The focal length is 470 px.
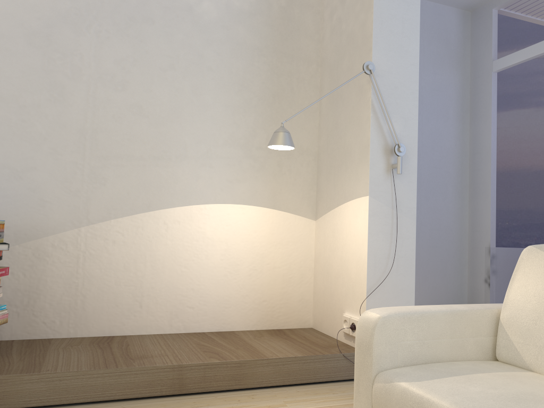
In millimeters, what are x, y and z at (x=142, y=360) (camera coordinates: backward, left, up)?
(-2419, 667, -806)

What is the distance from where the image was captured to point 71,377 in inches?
87.0

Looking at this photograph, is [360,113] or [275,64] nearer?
[360,113]

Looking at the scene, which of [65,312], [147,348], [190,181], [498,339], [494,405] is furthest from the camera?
[190,181]

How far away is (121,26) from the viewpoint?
10.00 ft

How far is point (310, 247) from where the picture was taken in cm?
346

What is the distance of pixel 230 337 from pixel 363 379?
1.42 meters

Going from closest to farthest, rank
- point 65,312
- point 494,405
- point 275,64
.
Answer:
point 494,405 → point 65,312 → point 275,64

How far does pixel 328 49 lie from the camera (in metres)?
3.45

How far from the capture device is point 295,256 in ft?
11.2

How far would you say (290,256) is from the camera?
3.40 metres

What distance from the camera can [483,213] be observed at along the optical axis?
17.4 ft

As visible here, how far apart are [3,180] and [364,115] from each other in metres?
2.20

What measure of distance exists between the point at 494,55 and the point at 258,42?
330 centimetres

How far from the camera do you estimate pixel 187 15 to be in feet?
10.5

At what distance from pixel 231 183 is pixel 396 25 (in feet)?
4.84

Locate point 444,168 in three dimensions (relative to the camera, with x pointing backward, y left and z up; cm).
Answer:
(-542, -198, 41)

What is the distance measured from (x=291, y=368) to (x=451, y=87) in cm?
419

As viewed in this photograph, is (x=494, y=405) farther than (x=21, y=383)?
No

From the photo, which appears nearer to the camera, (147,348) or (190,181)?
(147,348)

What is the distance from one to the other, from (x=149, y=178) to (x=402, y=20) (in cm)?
190

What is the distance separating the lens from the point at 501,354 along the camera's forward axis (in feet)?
6.05

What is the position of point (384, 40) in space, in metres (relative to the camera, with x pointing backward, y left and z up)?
(-2.92, -0.70, 1.01)
